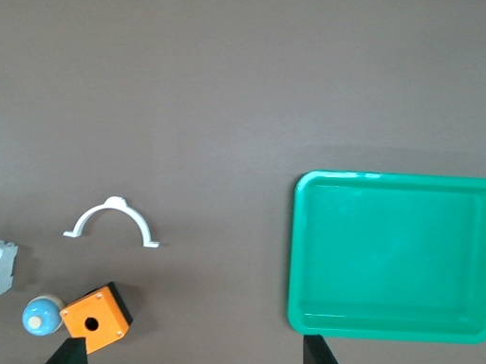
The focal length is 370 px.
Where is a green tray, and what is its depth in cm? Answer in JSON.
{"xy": [398, 254], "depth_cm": 59.8}
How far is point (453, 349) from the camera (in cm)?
60.7
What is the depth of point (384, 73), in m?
0.577
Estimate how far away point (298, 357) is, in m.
0.612
